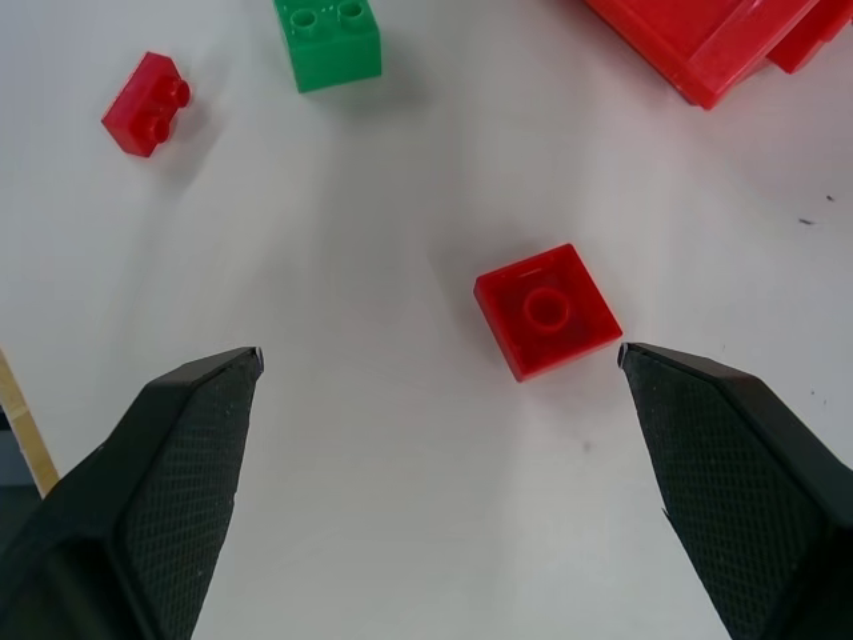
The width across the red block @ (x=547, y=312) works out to 3.4 cm.
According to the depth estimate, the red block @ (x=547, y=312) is 15.7 cm from the camera.
